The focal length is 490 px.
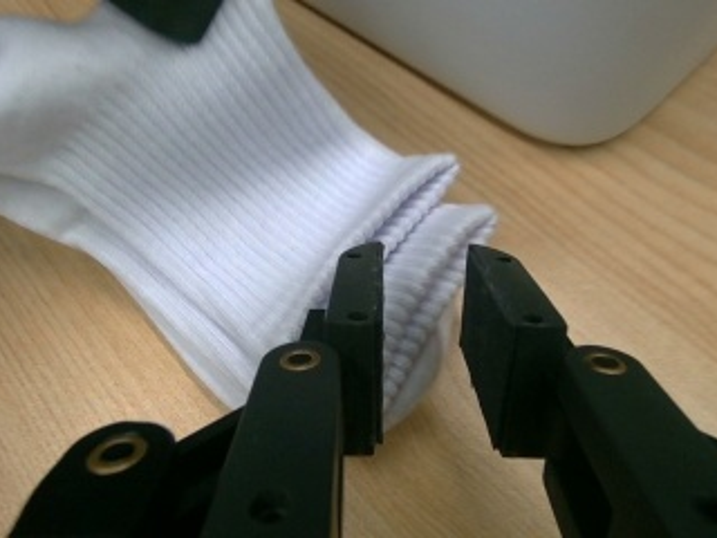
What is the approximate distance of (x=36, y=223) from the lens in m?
0.155

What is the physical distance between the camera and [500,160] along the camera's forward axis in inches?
6.63

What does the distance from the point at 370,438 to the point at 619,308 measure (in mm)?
99

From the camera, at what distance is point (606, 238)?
5.93 inches

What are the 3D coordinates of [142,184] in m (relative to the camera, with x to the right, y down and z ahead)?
(-0.064, -0.025, 0.148)

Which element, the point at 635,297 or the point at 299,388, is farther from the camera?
the point at 635,297

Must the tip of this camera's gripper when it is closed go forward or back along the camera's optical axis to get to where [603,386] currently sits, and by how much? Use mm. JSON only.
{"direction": "back", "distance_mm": 49}

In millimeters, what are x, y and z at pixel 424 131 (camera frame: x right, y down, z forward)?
(24, -50, 177)

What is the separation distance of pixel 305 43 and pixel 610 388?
7.48 inches

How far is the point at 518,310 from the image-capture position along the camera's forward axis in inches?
2.92

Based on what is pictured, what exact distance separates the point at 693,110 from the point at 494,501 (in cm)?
15.6

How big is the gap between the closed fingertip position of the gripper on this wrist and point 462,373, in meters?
0.034

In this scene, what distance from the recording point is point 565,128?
0.514ft

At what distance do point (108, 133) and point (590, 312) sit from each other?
15.4 cm

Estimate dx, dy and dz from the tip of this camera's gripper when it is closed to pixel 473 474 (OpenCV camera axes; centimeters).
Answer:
(1.5, 4.6, 1.1)

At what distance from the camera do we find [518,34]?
14.0 centimetres

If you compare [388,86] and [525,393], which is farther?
[388,86]

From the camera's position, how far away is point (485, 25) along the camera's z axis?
0.147 m

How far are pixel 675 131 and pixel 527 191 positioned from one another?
62 mm

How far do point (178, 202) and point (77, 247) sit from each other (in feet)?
0.123

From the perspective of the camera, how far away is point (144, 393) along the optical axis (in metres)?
0.139

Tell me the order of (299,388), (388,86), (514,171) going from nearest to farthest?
(299,388) → (514,171) → (388,86)

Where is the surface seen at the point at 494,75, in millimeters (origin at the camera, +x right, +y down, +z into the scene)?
(45, -64, 158)

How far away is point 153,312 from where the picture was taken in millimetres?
136

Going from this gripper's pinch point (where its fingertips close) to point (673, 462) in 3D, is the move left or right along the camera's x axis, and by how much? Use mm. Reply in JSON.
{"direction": "right", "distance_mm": 18}

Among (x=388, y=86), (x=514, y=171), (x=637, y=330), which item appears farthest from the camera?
(x=388, y=86)
